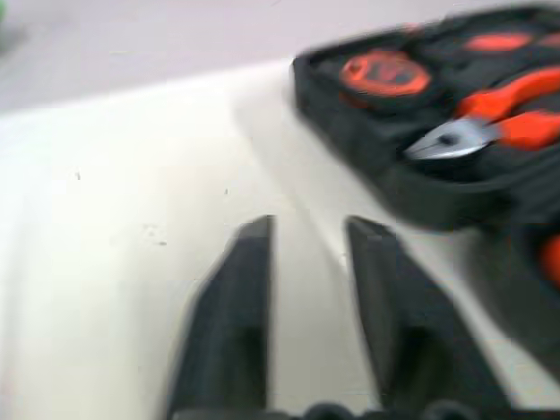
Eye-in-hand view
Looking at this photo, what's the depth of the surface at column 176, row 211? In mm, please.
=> 155
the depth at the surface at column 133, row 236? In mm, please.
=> 145
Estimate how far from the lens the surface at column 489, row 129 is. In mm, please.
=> 162
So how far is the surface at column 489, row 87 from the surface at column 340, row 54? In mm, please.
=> 88
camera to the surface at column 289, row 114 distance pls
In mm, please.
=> 207
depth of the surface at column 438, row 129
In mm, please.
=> 165
